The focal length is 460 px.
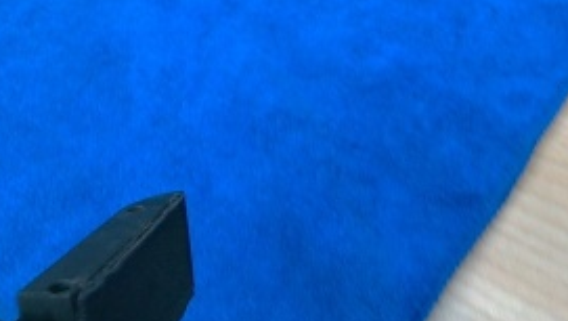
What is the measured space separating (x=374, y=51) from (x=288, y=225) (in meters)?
0.089

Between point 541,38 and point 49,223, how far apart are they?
0.207m

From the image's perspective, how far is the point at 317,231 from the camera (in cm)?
15.3

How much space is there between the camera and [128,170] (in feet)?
0.588

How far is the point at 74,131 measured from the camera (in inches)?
7.66

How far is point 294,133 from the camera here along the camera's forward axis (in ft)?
0.584

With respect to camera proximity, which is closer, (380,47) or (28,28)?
(380,47)

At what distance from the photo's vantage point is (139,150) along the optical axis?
18.5 centimetres

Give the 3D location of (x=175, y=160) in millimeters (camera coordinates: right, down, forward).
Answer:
(-40, 0, 180)

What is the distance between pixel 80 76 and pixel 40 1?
6.8cm

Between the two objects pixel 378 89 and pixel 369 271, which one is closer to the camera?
pixel 369 271

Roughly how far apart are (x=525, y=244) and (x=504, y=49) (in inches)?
3.55

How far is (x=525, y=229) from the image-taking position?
0.140 metres

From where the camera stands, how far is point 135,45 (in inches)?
8.64

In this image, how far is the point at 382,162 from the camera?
0.539ft

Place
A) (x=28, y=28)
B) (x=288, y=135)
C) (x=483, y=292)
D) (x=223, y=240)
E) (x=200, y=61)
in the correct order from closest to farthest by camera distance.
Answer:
(x=483, y=292) < (x=223, y=240) < (x=288, y=135) < (x=200, y=61) < (x=28, y=28)

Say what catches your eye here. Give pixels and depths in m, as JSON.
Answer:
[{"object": "cloth", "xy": [248, 108], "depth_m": 0.189}]

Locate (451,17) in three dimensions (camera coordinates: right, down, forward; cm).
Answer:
(7.6, -6.5, 20.1)
